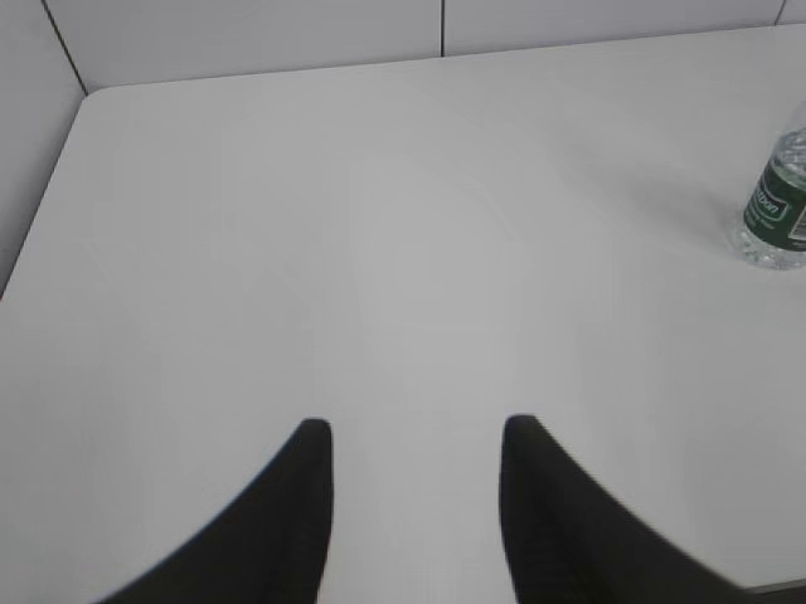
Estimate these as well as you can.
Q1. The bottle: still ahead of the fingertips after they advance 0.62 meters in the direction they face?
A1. No.

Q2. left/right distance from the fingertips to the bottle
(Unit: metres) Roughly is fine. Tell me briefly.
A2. I'd say 0.25 meters to the right.

